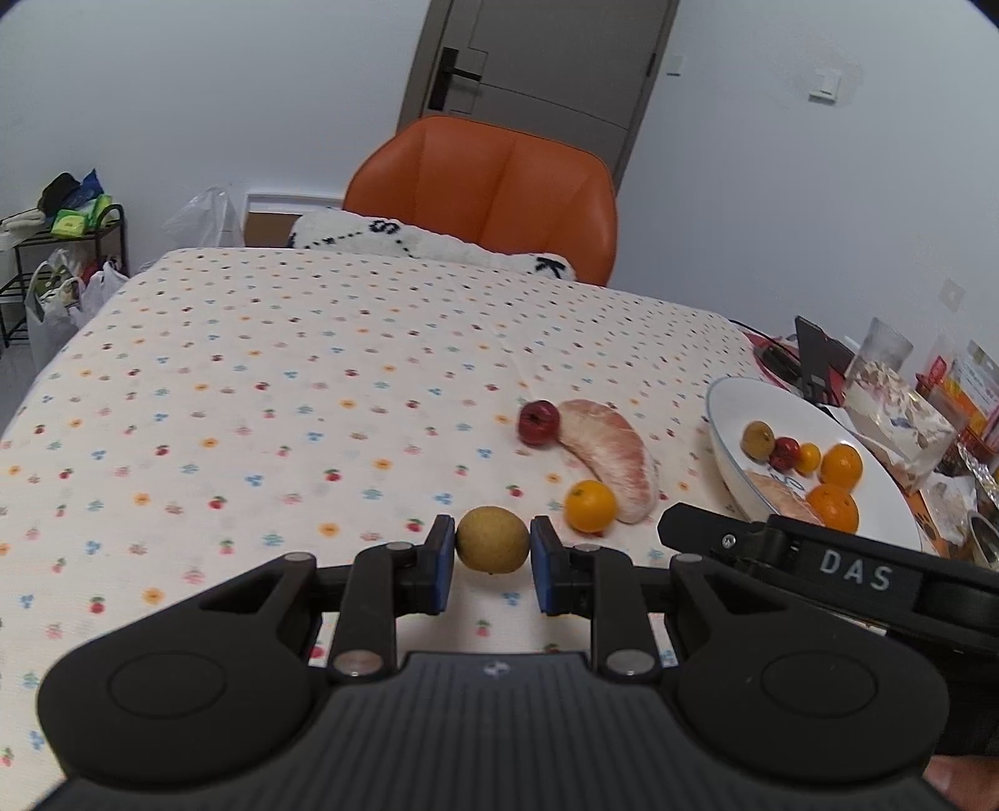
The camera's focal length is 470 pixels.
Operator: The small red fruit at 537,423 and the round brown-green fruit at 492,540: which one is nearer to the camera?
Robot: The round brown-green fruit
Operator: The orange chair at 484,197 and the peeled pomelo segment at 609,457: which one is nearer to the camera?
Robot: The peeled pomelo segment
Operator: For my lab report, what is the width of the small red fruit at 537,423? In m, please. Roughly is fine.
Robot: About 0.02m
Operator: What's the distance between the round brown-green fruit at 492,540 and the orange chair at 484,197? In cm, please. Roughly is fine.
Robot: About 76cm
